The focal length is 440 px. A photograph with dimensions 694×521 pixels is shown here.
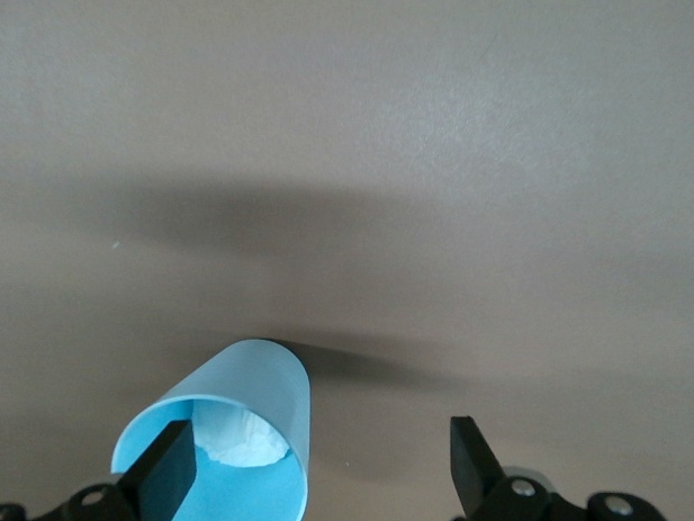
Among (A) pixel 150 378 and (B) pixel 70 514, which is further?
(A) pixel 150 378

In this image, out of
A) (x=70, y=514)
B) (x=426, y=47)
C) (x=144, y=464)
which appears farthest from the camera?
(x=426, y=47)

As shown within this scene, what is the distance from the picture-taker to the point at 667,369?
0.737 ft

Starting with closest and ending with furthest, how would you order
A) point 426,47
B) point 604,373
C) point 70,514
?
point 70,514 → point 426,47 → point 604,373

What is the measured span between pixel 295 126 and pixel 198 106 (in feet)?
0.158

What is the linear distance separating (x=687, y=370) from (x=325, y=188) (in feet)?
0.696

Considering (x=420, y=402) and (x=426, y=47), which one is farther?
(x=420, y=402)

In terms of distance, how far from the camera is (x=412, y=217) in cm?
21.7

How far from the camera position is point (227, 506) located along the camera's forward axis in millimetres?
196

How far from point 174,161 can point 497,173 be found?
6.27 inches

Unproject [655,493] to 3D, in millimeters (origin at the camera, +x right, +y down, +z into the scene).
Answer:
(175, 132, 241)

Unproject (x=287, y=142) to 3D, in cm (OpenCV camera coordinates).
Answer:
(-2.9, -5.8, 21.3)

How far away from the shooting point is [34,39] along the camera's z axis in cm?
21.0

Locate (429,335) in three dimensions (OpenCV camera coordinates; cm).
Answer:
(4.3, 4.0, 22.9)

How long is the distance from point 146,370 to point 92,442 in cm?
6.1

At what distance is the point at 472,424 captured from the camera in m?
0.139

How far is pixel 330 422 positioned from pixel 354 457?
0.086 feet

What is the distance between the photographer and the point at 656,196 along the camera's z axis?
0.207m

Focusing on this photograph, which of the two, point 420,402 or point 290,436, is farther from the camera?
point 420,402

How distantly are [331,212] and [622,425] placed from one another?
19.6 cm

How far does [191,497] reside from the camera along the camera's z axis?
0.198 m

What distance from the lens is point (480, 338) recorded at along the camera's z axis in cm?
22.8

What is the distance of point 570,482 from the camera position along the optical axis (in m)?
0.243
